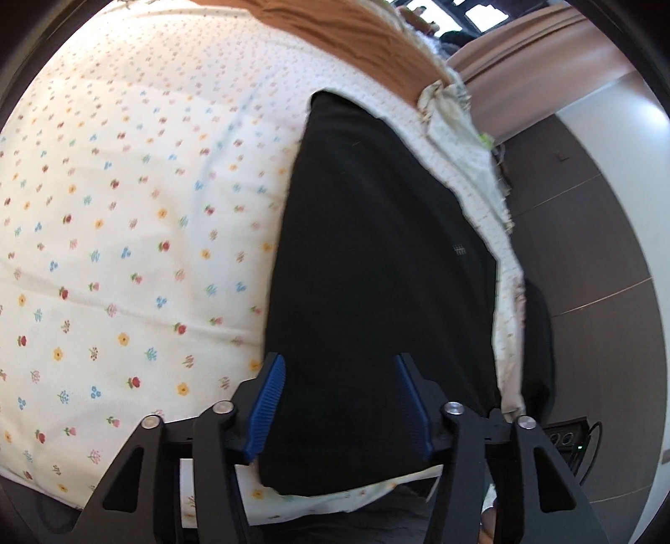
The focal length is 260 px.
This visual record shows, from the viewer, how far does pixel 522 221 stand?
4.212 feet

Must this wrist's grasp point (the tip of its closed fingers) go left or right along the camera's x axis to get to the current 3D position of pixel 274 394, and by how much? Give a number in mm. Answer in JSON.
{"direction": "left", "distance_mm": 24}

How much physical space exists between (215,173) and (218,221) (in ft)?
0.151

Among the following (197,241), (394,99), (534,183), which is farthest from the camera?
(534,183)

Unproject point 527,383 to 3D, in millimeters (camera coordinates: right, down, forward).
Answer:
(311, 152, 313)

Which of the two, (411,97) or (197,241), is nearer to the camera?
(197,241)

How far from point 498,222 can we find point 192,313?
805 millimetres

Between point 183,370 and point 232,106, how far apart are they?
25.2cm

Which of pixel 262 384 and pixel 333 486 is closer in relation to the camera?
pixel 262 384

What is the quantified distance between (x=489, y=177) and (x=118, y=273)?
0.846 meters

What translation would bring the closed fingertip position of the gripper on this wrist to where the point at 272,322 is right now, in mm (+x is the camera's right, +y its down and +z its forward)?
(-35, -16, 11)

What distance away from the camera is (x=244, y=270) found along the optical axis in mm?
164

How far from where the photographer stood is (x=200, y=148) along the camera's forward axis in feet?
0.548

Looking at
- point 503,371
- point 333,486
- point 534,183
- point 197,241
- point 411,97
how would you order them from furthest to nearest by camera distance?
point 534,183
point 411,97
point 503,371
point 197,241
point 333,486

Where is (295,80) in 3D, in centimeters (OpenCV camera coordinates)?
(-6.4, -32.7, 30.0)

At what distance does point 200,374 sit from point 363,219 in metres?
0.146

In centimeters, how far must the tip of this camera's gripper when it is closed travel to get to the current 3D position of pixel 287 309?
3.8

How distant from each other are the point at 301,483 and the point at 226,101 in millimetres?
337

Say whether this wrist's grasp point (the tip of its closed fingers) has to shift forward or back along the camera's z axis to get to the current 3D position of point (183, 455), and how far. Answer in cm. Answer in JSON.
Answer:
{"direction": "back", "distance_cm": 7.0}

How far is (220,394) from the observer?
13.0 centimetres

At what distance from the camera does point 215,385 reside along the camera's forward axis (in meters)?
0.130

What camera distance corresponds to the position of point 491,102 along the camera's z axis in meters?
1.106

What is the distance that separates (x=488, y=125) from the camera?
128.6 cm

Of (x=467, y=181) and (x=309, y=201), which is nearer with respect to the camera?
(x=309, y=201)

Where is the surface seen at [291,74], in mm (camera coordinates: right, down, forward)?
(-72, -348, 304)

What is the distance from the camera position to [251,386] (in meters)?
0.084

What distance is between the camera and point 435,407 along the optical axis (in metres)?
0.075
